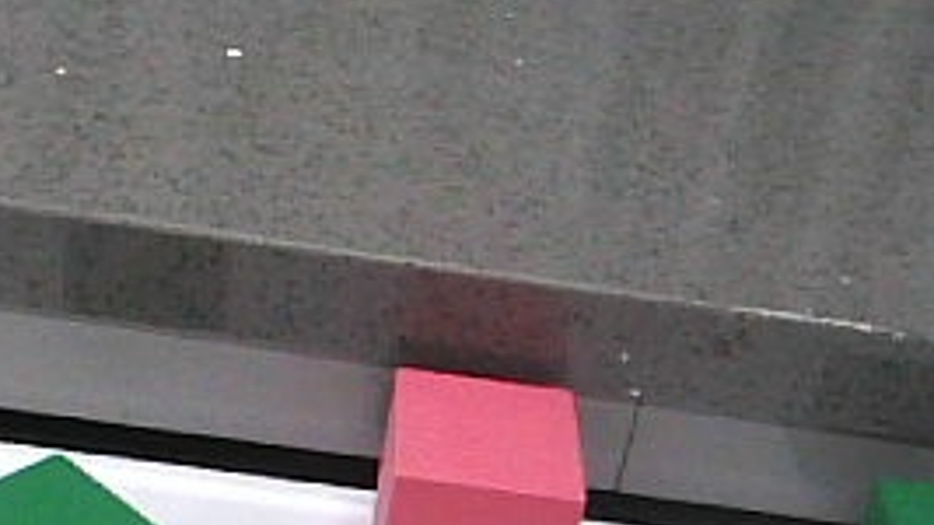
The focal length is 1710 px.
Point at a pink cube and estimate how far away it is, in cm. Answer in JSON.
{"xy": [477, 516], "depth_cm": 52.2}
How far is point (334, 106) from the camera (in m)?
0.667
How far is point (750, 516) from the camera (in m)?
0.609
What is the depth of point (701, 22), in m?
0.807
